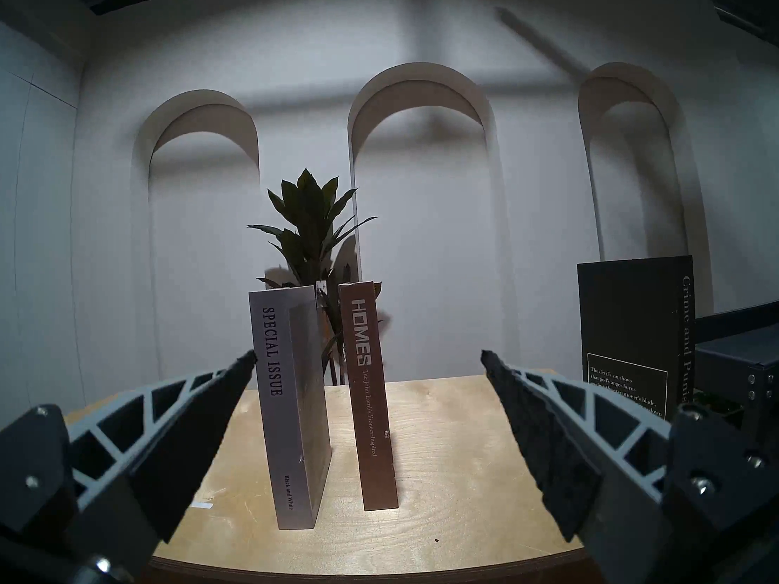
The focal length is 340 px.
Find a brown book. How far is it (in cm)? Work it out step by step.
Pixel: (355, 296)
Edge pixels: (350, 398), (385, 394)
Size in the image = sqrt((385 - 350)^2 + (398 - 394)^2) = 35 px
Real size: about 4.0 cm
Distance from the camera = focal length * real size / size in the image = 340 * 4.0 / 35 = 38.9 cm
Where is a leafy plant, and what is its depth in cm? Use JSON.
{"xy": [309, 204], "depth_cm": 146.9}
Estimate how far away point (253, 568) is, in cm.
28.7
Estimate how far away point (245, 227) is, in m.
1.964
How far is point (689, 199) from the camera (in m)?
1.800
